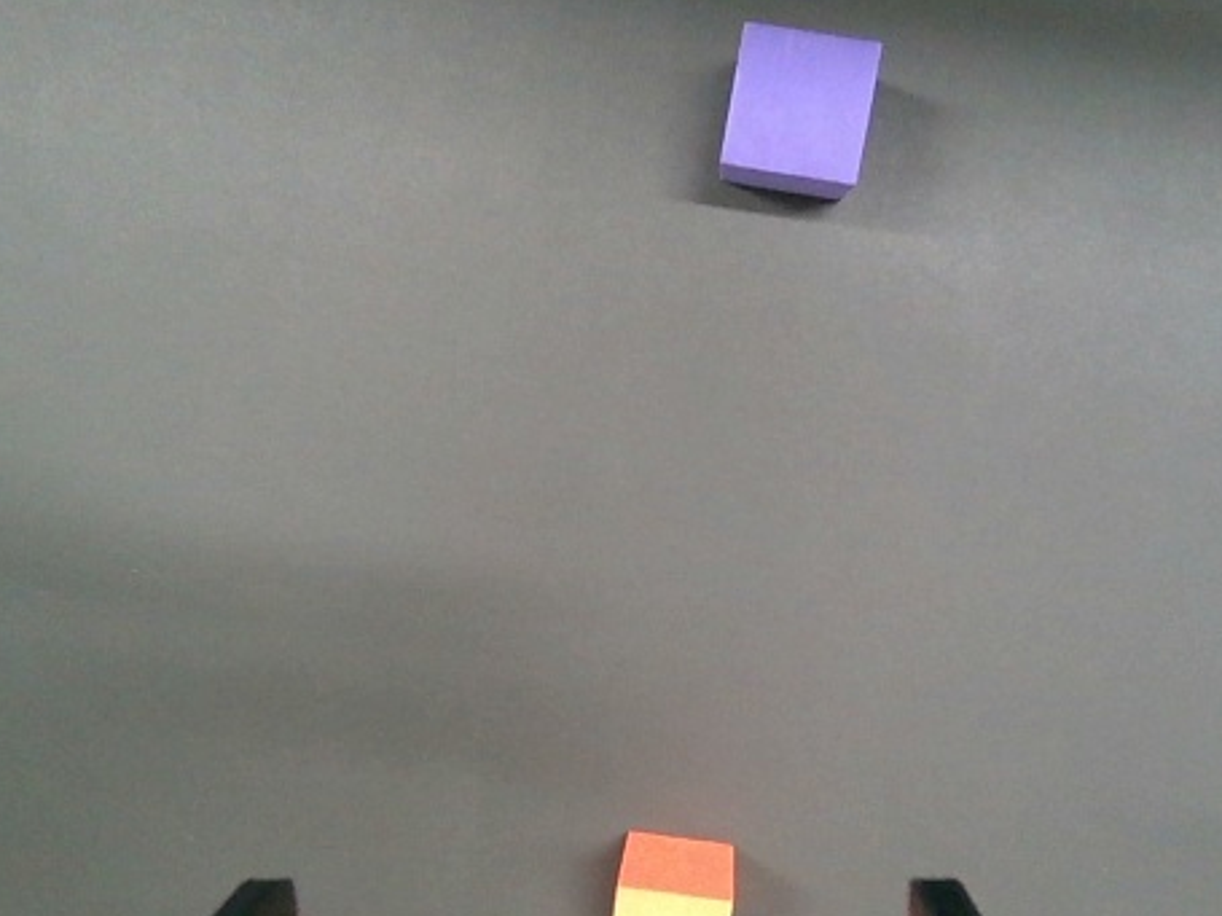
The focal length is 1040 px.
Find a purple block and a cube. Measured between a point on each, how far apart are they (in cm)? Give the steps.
Purple block: pixel (801, 81), depth ≈ 45.9 cm
Cube: pixel (678, 882), depth ≈ 54.8 cm
Gap across the image ≈ 38.7 cm
Depth gap = 54.8 - 45.9 = 8.9 cm
Total distance = sqrt(gap across the image^2 + depth gap^2) = sqrt(38.7^2 + 8.9^2) = 39.7 cm
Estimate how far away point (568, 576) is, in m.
0.561
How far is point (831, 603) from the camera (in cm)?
55.4
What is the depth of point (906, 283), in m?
0.519
